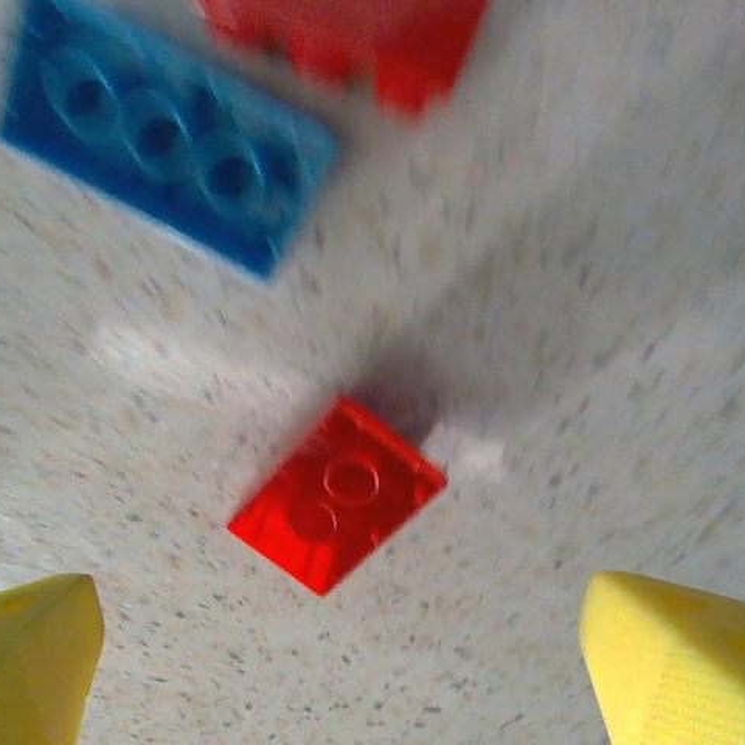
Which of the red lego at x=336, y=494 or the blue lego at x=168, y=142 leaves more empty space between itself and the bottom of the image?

the blue lego

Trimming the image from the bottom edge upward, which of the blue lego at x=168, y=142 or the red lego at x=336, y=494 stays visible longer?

the blue lego

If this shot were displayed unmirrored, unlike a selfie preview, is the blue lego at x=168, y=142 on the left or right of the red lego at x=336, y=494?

left

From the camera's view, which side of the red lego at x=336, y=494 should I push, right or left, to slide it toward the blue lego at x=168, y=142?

right

